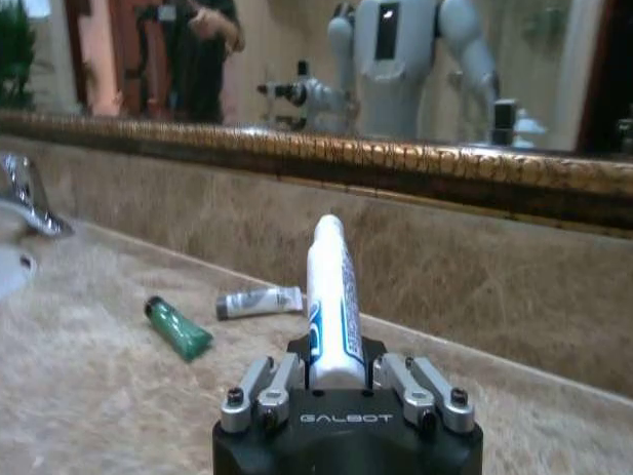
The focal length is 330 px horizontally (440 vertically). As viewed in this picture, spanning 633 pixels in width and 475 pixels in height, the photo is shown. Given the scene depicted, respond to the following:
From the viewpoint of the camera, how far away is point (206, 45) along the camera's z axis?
1.606m

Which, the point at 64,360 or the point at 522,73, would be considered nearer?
the point at 64,360

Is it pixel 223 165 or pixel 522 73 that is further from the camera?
pixel 522 73

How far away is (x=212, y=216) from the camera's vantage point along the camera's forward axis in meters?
0.562

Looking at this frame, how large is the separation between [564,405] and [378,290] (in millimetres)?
209

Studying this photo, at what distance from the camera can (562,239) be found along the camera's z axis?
32.9 centimetres

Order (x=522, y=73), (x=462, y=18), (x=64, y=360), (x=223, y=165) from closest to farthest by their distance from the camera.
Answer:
(x=64, y=360) → (x=223, y=165) → (x=462, y=18) → (x=522, y=73)

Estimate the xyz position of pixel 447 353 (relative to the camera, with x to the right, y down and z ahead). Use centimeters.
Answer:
(15.1, 10.0, 38.0)

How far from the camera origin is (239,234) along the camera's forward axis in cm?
53.8

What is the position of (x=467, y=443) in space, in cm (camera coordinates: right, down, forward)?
(5.4, 5.5, 11.7)

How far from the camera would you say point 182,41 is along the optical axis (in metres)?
1.533

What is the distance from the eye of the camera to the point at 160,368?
0.361m

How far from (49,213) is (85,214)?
0.068 metres

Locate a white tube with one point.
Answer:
[332, 299]

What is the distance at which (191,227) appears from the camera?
0.590 m

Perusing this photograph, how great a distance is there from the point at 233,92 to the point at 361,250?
1914mm

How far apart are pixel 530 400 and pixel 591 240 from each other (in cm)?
12.9

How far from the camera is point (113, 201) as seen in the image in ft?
2.284
